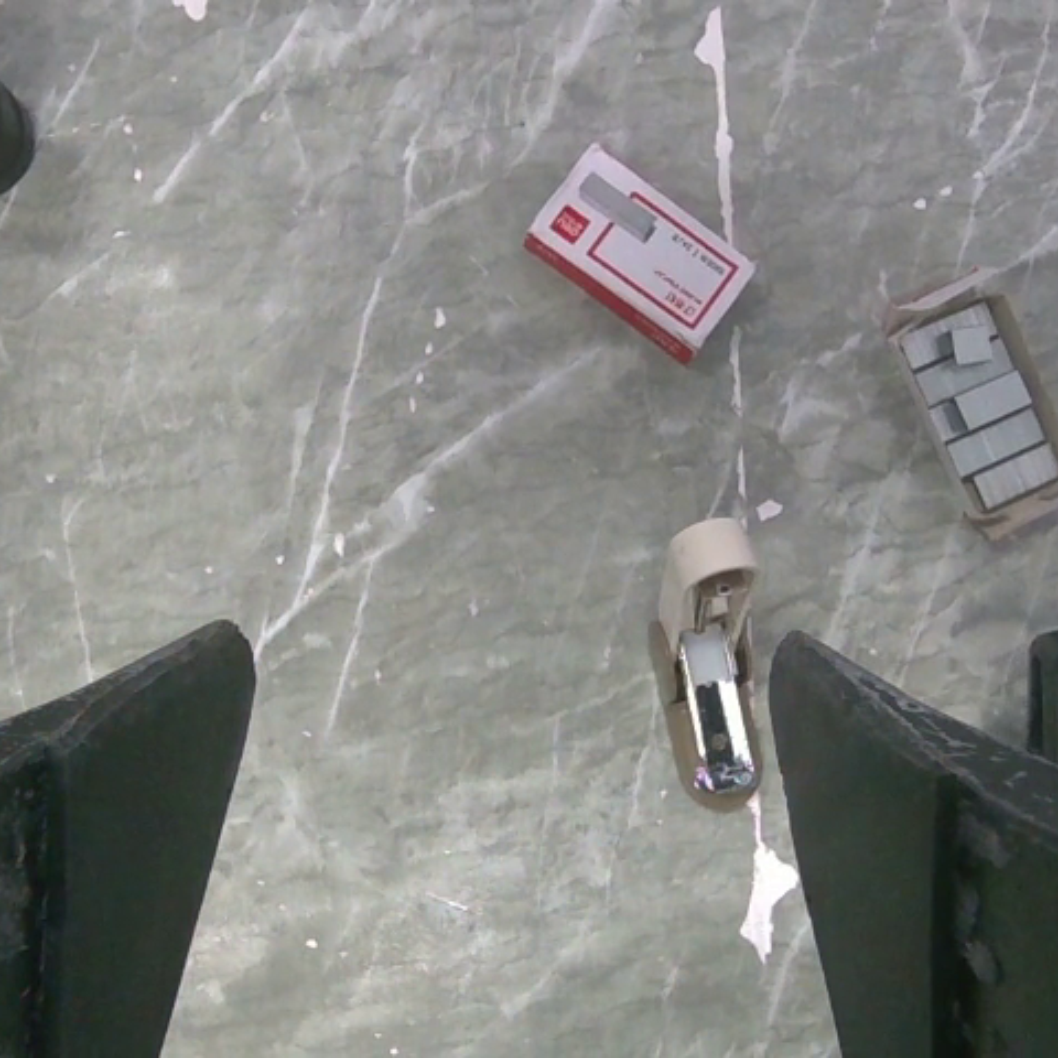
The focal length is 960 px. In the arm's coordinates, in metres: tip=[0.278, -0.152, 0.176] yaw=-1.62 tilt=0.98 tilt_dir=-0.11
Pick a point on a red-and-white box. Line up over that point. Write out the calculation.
Red-and-white box: at (616, 236)
Going straight down, the gripper lands at: (483, 630)
Error right in the image ~ 0.041 m
Error up in the image ~ 0.129 m
Image right, in the arm's axes = (cos(yaw), sin(yaw)) = (cos(-1.62), sin(-1.62)) = (-0.049, -0.999)
Image up, in the arm's axes = (-sin(yaw), cos(yaw)) = (0.999, -0.049)
Move = error right * image right + error up * image up = 0.041 * (-0.049, -0.999) + 0.129 * (0.999, -0.049) = (0.127, -0.047) m
Goal = tip + move = (0.278, -0.152) + (0.127, -0.047) = (0.405, -0.199) m
Length of the move = sqrt(0.127**2 + (-0.047)**2) = 0.135 m
Already lined up (within 0.02 m)? 0.135 >= 0.02, so no
